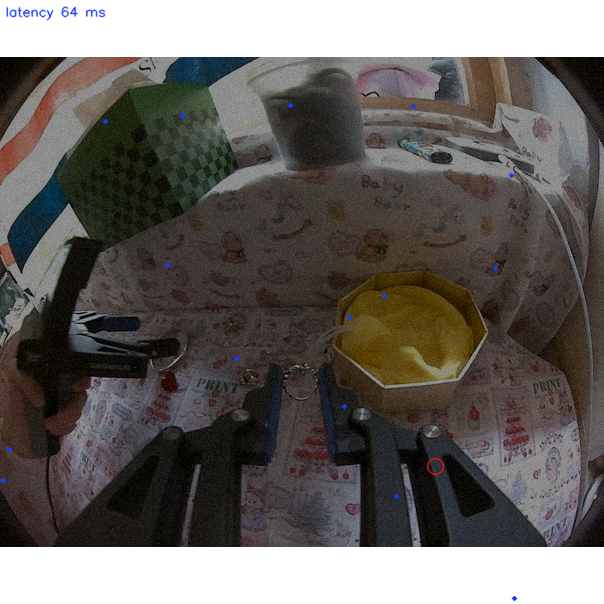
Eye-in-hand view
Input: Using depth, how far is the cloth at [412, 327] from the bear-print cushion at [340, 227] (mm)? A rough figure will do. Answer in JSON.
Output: {"result_mm": 104}
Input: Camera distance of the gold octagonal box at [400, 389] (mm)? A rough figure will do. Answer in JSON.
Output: {"result_mm": 124}
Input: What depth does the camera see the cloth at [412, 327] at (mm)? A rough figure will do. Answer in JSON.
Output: {"result_mm": 181}
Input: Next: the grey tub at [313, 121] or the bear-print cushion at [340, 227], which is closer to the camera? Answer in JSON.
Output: {"result": "grey tub"}
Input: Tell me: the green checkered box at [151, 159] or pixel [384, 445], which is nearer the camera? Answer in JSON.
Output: {"result": "pixel [384, 445]"}
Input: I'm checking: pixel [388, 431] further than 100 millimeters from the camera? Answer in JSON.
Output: {"result": false}
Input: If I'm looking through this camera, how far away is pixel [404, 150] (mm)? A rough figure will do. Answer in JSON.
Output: {"result_mm": 164}
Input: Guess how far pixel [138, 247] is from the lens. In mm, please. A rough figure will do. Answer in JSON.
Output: {"result_mm": 225}
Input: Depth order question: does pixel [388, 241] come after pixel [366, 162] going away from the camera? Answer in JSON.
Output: {"result": true}
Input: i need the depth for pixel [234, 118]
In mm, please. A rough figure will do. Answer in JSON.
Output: {"result_mm": 220}
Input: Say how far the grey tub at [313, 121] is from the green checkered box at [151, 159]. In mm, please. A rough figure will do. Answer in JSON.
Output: {"result_mm": 129}
